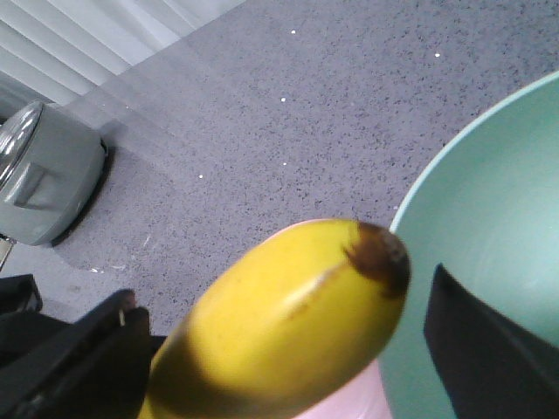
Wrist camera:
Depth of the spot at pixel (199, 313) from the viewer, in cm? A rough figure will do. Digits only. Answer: 11
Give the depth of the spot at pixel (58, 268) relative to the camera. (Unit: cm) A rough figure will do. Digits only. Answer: 73
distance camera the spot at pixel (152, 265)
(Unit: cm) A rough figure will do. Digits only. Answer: 54
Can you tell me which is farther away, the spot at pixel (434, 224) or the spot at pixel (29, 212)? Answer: spot at pixel (29, 212)
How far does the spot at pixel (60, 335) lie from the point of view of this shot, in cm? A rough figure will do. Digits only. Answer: 9
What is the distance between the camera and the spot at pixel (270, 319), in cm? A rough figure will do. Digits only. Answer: 9
